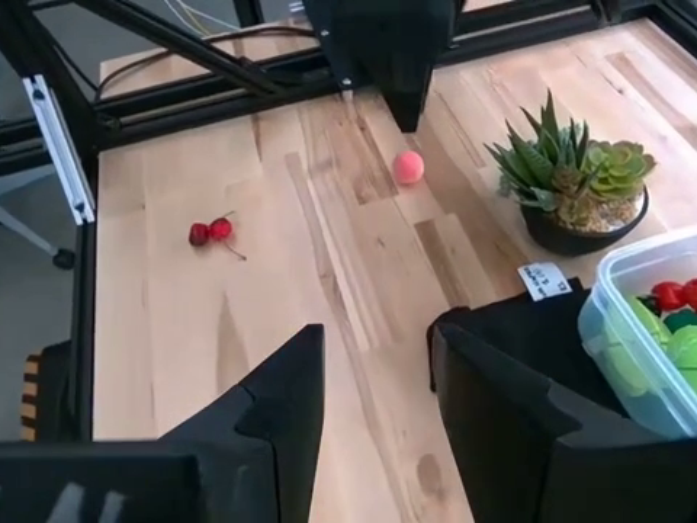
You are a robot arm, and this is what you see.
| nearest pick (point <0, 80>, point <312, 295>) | point <312, 295> |
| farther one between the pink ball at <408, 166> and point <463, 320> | pink ball at <408, 166> |
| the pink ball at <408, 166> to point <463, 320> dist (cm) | 18.0 |
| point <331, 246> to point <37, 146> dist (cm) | 38.2 |
